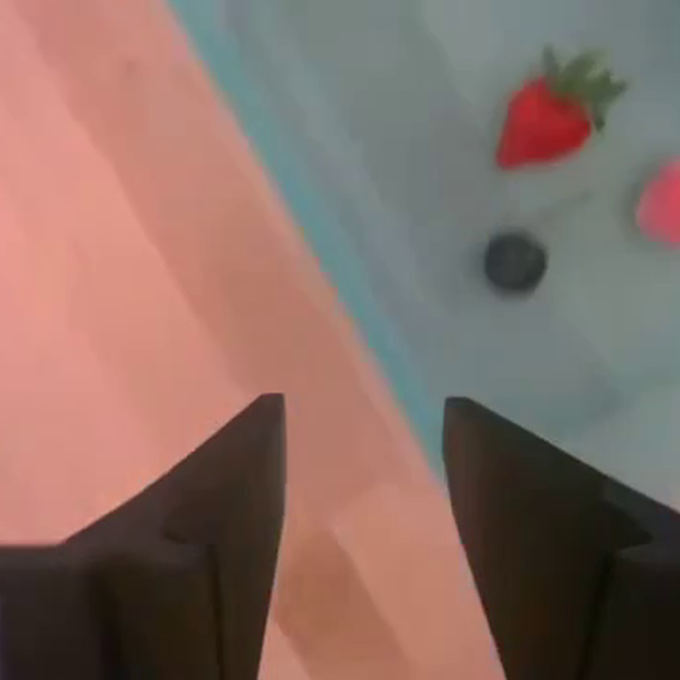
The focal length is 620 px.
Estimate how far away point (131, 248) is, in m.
0.268
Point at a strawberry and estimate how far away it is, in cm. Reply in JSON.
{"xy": [561, 102], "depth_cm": 22.5}
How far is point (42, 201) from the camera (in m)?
0.266
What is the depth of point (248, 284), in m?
0.268
